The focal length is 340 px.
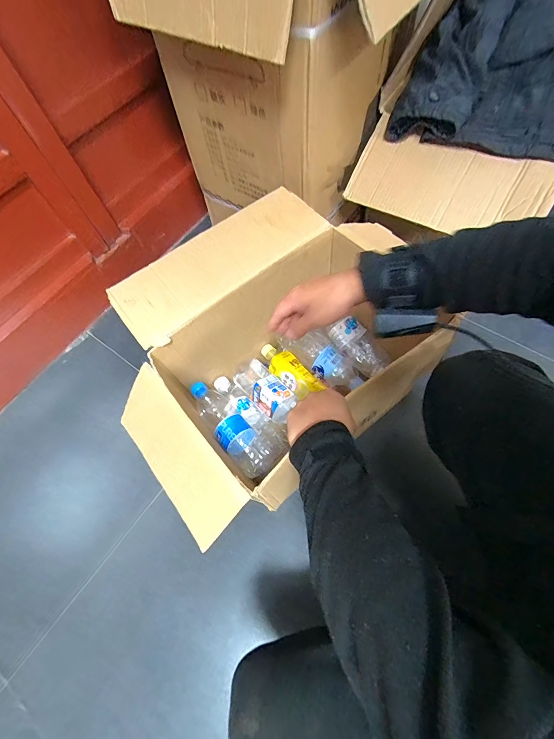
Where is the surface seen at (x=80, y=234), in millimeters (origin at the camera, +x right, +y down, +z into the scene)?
(-471, -323, 807)

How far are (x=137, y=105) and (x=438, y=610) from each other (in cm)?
105.4

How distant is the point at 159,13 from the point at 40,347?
742mm

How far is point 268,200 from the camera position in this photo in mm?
623

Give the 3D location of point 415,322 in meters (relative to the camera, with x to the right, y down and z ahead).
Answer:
(0.156, -0.054, 0.380)

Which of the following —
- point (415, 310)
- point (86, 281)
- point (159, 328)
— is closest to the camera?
point (415, 310)

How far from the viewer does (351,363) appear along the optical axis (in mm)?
739

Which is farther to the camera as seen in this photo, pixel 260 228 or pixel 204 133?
pixel 204 133

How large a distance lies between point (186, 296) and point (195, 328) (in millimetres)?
55

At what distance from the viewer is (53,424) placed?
0.821m

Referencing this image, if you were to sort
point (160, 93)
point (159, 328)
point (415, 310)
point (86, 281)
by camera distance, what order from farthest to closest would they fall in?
point (86, 281), point (160, 93), point (159, 328), point (415, 310)

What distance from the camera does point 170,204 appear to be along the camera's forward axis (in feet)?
3.075

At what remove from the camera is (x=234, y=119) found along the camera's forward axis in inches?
25.80

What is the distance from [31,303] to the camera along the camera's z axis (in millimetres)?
826

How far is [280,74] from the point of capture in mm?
527

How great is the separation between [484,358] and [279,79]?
1.755 feet

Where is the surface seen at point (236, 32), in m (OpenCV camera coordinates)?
(-0.057, -0.476, 0.476)

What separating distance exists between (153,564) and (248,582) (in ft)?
0.626

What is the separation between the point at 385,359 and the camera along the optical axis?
0.716 meters

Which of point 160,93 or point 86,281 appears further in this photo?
point 86,281

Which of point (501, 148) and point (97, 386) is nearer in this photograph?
point (501, 148)

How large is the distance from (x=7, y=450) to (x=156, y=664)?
22.80 inches

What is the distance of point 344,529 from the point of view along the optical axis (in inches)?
9.82
